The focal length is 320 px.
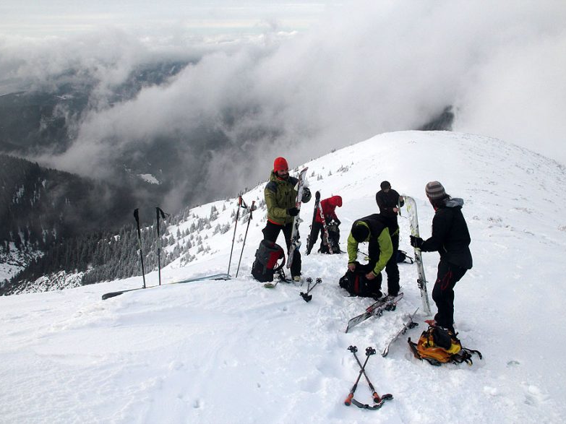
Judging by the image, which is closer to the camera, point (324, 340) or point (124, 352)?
point (124, 352)

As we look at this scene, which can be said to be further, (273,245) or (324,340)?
(273,245)

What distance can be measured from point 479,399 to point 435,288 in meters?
1.81

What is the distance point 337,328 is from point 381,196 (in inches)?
107

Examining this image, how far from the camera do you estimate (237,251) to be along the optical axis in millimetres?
14382

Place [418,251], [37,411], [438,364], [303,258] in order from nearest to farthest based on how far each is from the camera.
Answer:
[37,411] → [438,364] → [418,251] → [303,258]

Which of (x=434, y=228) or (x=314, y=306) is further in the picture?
(x=314, y=306)

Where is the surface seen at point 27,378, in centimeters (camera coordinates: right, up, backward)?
(-293, -191, -371)

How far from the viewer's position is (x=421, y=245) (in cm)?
574

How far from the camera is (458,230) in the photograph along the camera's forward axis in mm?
5412

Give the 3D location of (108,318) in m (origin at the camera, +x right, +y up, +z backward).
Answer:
(-2.96, -1.81, -5.49)

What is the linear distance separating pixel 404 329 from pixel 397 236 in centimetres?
208

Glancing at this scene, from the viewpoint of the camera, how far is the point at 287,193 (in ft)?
24.4

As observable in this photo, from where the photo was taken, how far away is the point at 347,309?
6612 mm

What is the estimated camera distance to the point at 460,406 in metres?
4.12

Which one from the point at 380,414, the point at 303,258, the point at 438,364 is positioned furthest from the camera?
the point at 303,258

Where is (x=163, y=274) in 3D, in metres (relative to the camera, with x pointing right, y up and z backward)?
(-4.32, -2.27, -11.58)

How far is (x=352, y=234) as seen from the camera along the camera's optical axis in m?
6.52

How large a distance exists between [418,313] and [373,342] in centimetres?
149

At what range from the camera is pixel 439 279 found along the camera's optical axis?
5.60 meters

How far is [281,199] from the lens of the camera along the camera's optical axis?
291 inches

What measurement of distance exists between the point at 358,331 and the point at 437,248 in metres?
2.10

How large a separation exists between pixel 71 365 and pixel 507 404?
5.72m
